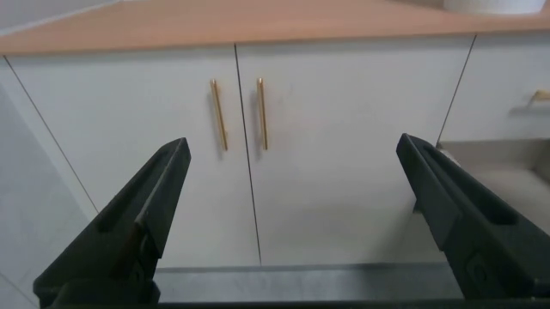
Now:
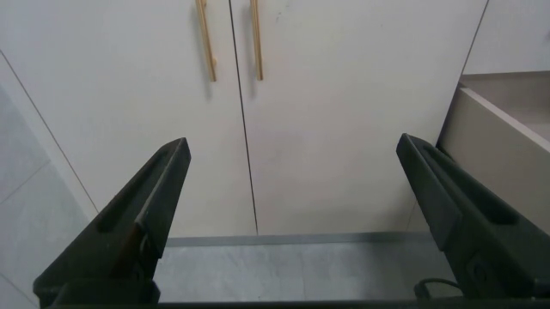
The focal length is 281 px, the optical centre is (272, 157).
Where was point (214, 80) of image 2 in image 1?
[226, 148]
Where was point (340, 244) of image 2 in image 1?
[337, 270]
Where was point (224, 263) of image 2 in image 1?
[230, 288]
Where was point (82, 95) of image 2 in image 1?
[110, 158]
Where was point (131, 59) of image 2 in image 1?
[154, 131]
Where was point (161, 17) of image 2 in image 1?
[181, 101]
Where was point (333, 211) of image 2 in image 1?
[329, 246]
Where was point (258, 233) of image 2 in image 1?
[261, 264]
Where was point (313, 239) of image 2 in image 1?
[311, 265]
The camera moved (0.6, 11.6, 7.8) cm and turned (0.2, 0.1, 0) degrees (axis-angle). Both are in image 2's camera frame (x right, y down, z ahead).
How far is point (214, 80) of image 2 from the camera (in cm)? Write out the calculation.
Same point in image 1: (226, 148)
Lens distortion: small
Corrected for the turn = (226, 148) rotated by (-0.2, -0.1, 0) degrees = (226, 149)
Parallax in y = 149 - 80 = 69 px
Pixels from centre = 149 - 157 = -8 px
Depth = (focal length · move down - pixels from centre · move ahead) / parallax = (281 · 11.6 - (-8) · 7.8) / 69 = (3259.6 - (-62.4)) / 69 = 3322 / 69 = 48.1 cm
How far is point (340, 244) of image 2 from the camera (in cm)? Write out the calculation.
Same point in image 1: (337, 270)
Lens distortion: small
Corrected for the turn = (337, 270) rotated by (-0.2, -0.1, 0) degrees = (337, 271)
Parallax in y = 271 - 244 = 27 px
Pixels from centre = 271 - 157 = 114 px
Depth = (focal length · move down - pixels from centre · move ahead) / parallax = (281 · 11.6 - 114 · 7.8) / 27 = (3259.6 - 889.2) / 27 = 2370.4 / 27 = 87.8 cm
